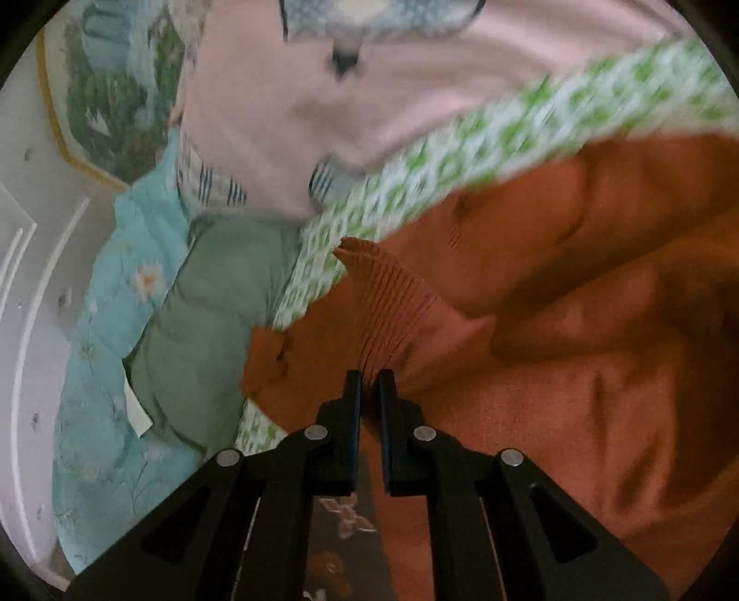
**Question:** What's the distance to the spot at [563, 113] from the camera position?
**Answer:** 17.6 cm

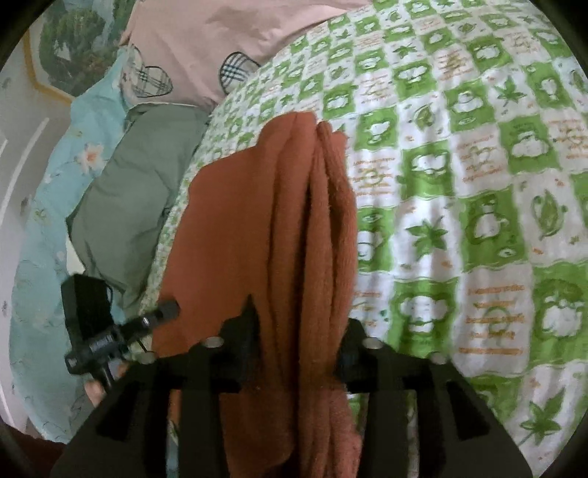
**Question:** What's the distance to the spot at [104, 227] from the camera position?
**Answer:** 42.1 cm

